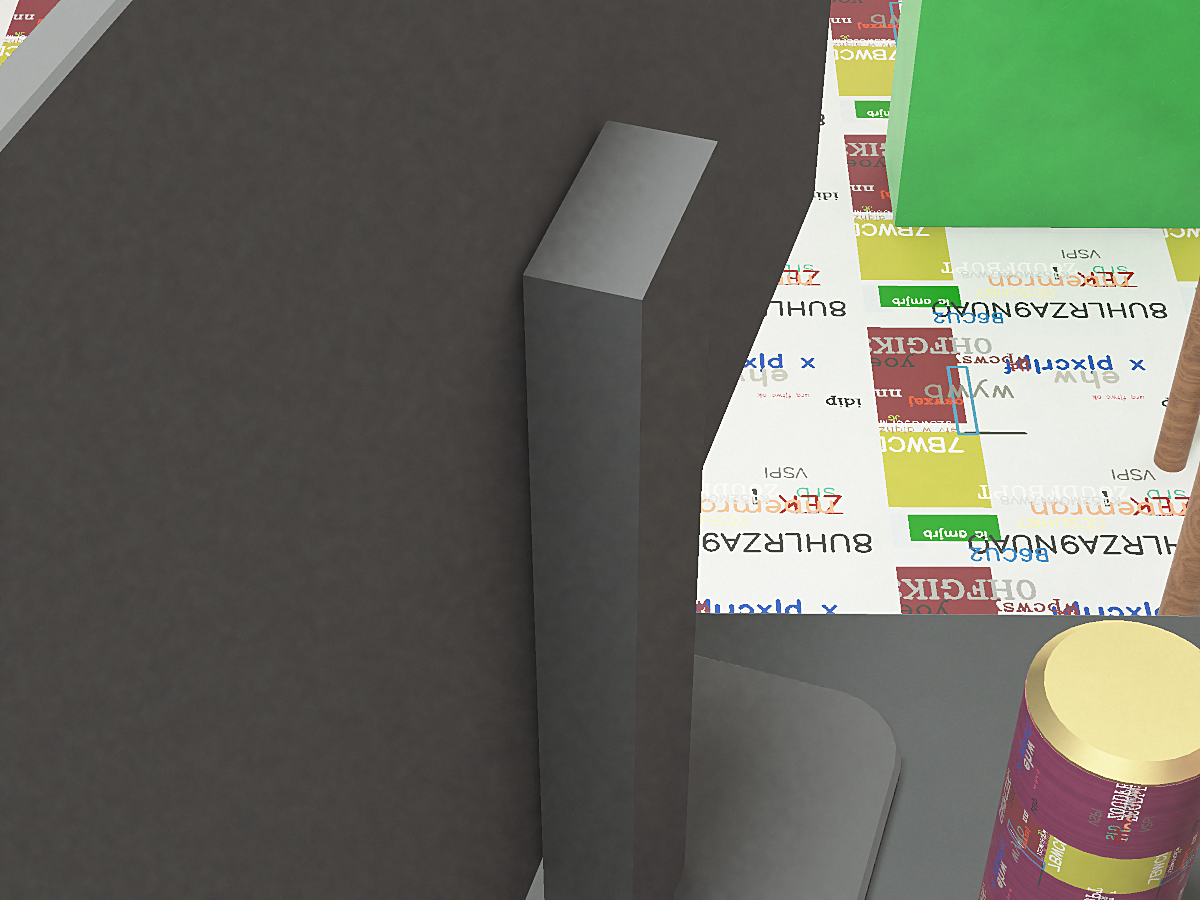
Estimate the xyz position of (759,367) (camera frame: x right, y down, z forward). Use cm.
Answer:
(14.3, -7.4, 192.0)

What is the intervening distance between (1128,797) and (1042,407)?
1.386 m

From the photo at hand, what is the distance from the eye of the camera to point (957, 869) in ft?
2.165

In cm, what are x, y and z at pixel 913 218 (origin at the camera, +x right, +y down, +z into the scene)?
(30.1, -22.2, 205.1)

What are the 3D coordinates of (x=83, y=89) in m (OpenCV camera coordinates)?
(-0.059, -0.041, 0.243)

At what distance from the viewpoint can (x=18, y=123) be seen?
0.760 feet

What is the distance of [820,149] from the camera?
7.061 feet

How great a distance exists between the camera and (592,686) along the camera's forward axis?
512mm

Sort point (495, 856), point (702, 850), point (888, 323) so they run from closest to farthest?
point (495, 856), point (702, 850), point (888, 323)

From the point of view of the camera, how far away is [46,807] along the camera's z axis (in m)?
0.274

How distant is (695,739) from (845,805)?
0.053 metres

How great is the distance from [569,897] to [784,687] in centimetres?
14.5

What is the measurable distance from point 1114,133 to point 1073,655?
151.5cm

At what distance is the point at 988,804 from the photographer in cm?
67.7

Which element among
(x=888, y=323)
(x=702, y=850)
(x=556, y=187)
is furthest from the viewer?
(x=888, y=323)

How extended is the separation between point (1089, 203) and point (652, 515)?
1.640 metres

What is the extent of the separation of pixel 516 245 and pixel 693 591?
158 mm

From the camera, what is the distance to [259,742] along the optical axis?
13.58 inches

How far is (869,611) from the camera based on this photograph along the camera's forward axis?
5.622ft

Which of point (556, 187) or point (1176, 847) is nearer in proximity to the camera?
point (556, 187)

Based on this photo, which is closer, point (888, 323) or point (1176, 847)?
point (1176, 847)

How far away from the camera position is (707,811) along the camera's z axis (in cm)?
66.3
